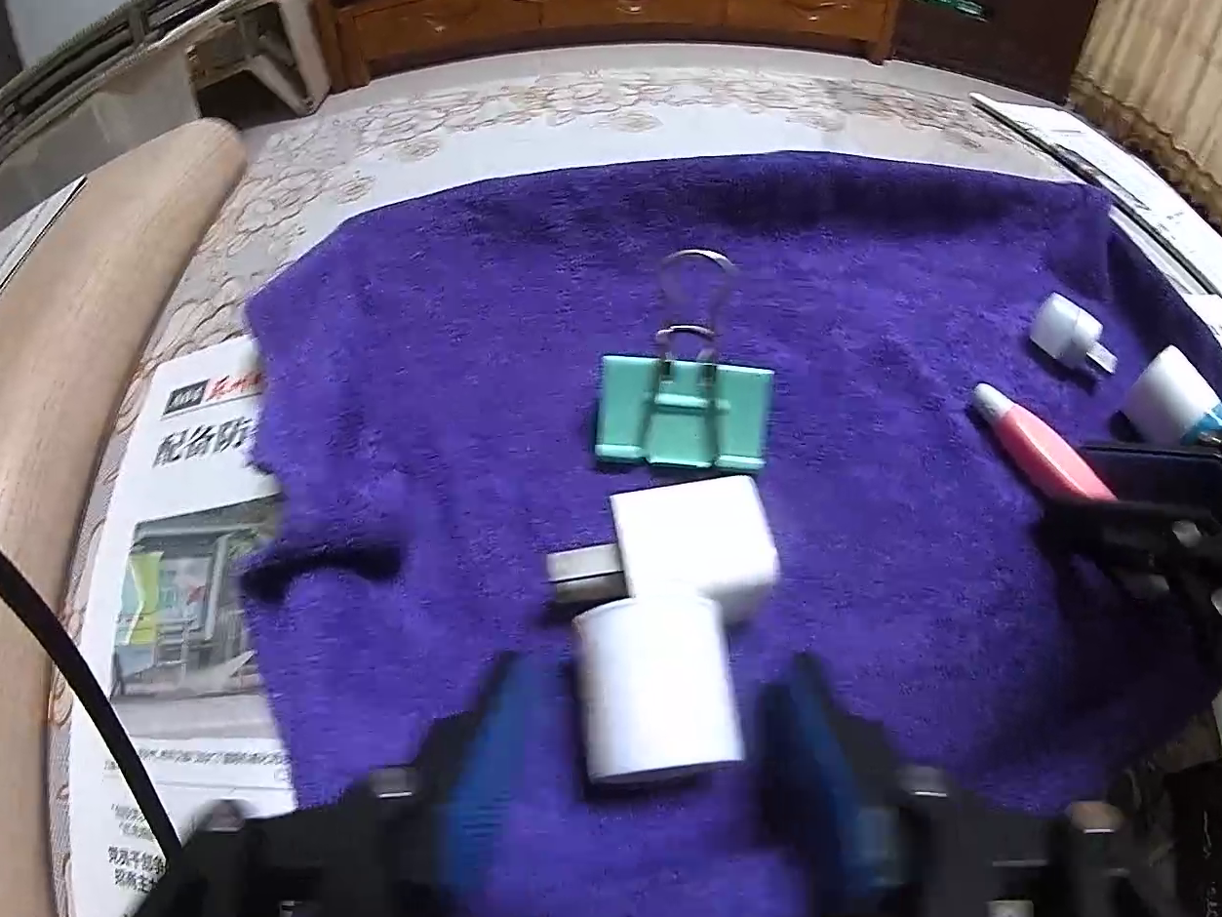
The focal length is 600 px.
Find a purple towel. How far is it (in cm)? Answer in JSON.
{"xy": [860, 306], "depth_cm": 19.2}
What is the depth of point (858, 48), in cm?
152.5
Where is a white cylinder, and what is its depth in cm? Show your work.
Position in the image: (656, 685)
Edge pixels: (579, 699), (729, 675)
Apparent span = sqrt((729 - 579)**2 + (699 - 675)**2) = 152 px
Actual span ~ 2.8 cm
Depth = focal length * actual span / apparent span = 600 * 2.8 / 152 = 11.1 cm
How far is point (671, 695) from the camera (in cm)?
10.2
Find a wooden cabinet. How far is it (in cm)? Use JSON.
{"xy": [607, 11], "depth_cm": 133.1}
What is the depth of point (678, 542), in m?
0.115
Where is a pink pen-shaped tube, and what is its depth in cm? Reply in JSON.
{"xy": [1040, 439], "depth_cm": 15.3}
